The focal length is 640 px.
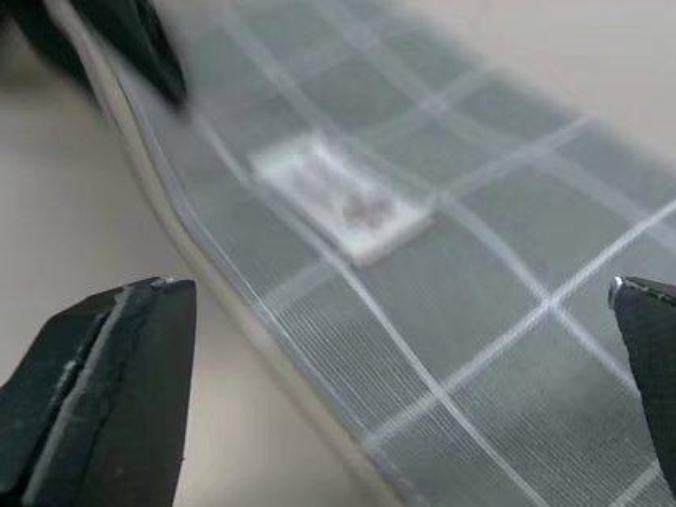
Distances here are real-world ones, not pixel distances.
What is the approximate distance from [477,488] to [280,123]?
0.124m

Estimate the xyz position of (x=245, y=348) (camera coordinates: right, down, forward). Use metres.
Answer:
(-0.023, 0.024, 0.158)

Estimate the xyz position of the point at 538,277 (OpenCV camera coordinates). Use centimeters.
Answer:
(5.2, 0.6, 16.5)

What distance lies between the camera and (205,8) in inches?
9.63

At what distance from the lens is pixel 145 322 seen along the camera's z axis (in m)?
0.075

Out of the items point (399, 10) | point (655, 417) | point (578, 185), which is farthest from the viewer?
point (399, 10)

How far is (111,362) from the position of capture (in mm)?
67

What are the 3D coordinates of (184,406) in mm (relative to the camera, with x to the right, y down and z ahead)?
(-22, 22, 91)

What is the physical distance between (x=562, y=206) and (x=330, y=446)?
92 mm

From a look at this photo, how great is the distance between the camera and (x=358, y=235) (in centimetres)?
17.6

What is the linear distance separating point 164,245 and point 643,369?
0.127 m

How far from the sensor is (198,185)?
18.9 centimetres

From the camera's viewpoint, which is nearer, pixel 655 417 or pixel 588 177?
pixel 655 417

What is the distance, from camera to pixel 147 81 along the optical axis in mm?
187

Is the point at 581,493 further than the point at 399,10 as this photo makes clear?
No

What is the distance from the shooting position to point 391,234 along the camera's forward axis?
0.176 meters

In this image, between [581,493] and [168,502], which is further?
[581,493]

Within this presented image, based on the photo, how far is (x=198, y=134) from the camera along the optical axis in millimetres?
200

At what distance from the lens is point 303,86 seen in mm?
212

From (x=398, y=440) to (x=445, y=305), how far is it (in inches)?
1.46

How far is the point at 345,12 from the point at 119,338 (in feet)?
0.636

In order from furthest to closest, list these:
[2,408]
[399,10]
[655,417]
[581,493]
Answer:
[399,10], [581,493], [655,417], [2,408]

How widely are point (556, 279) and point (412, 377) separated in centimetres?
4.7
